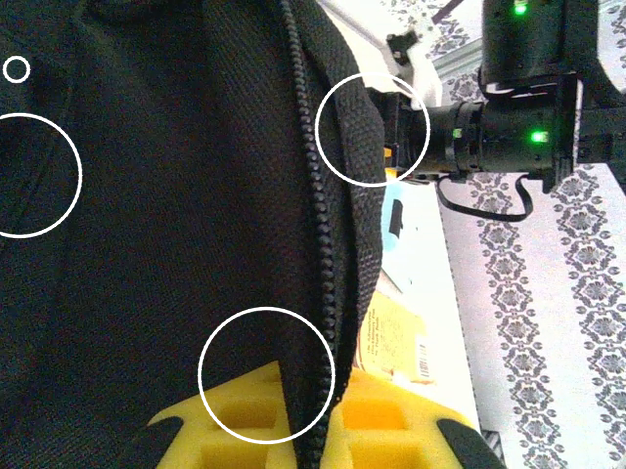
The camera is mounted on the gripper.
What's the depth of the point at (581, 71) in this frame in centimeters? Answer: 23.8 cm
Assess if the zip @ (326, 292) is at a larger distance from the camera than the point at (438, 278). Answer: no
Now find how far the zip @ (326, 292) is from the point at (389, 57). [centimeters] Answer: 32.3 cm
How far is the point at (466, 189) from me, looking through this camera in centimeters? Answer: 77.1 cm
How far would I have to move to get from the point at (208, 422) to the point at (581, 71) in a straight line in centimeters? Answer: 29.1 cm
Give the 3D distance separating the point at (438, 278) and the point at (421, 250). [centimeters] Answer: 7.1 cm
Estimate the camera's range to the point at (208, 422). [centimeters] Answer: 6.3 cm
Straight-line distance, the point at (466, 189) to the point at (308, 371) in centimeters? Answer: 78.4 cm
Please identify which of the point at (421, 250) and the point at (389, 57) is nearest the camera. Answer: the point at (389, 57)
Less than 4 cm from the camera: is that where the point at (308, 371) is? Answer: no
